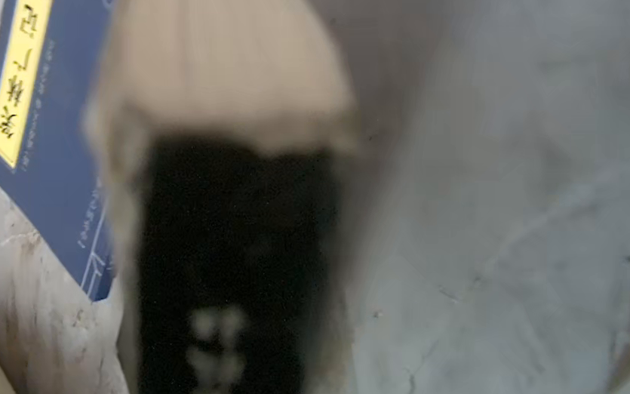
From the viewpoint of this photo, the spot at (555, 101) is 14.7 cm away.
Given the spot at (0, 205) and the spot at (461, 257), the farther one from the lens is the spot at (0, 205).
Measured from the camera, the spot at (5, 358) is 34.2 cm away.
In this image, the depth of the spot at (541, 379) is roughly 15.9 cm.
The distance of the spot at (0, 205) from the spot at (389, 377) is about 29.2 cm.
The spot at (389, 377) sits 18.1 cm from the camera.
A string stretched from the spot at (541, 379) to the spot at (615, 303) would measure 2.7 cm.
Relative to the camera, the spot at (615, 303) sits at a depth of 14.8 cm.
